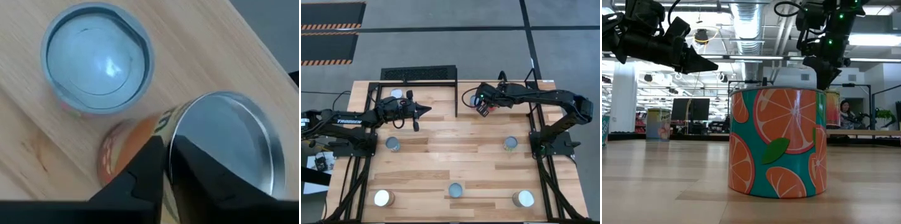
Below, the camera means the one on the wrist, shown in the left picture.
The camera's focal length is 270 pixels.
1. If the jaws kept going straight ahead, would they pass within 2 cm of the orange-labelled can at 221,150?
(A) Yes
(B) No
(B)
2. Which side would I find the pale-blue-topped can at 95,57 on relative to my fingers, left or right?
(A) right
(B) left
(B)
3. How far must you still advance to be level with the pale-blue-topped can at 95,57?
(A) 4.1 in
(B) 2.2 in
(B)
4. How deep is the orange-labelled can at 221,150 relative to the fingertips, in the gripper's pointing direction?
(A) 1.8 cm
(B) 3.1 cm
(A)
